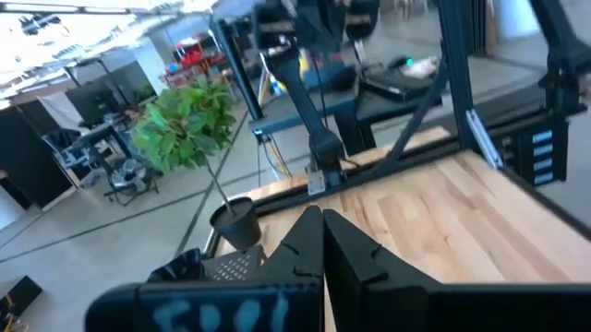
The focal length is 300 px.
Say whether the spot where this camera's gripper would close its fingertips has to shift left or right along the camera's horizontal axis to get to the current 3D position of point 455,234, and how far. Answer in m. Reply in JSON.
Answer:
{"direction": "right", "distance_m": 0.287}

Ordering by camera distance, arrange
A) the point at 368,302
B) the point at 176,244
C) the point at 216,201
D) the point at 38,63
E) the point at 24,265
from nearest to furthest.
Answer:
the point at 368,302 → the point at 176,244 → the point at 216,201 → the point at 24,265 → the point at 38,63

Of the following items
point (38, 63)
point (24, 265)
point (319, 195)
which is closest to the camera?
point (319, 195)

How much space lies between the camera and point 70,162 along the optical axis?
177.16 inches

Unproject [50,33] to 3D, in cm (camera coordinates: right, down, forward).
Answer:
(-318.5, -173.9, 380.2)

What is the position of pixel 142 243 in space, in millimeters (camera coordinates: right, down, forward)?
(-1470, 712, 2811)

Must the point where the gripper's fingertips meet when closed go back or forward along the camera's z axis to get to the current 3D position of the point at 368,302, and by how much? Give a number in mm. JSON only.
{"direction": "back", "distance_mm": 51}

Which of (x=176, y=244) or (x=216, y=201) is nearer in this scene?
(x=176, y=244)

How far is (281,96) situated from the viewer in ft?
4.659

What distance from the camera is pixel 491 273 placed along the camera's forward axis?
469mm

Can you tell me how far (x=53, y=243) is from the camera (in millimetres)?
3670

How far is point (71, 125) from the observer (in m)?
4.583

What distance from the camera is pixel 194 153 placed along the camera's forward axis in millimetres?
566

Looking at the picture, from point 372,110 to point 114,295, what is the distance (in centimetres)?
113.6

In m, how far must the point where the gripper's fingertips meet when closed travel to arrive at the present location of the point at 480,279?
0.480

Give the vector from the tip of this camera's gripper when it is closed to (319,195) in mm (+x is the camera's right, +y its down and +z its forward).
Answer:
(51, 56, 722)

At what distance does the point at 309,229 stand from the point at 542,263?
21.13 inches

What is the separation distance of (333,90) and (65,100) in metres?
4.945

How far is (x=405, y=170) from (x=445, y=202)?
0.172 meters

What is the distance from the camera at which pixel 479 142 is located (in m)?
0.703

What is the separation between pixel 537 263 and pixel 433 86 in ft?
1.438

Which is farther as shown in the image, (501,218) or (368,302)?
(501,218)

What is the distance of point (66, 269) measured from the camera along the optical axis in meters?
2.935

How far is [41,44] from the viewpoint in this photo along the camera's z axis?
3.852 metres

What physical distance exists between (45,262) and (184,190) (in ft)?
5.421

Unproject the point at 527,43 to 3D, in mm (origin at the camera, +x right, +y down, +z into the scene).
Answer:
(2884, -1572, 3712)

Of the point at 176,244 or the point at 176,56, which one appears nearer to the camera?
the point at 176,244
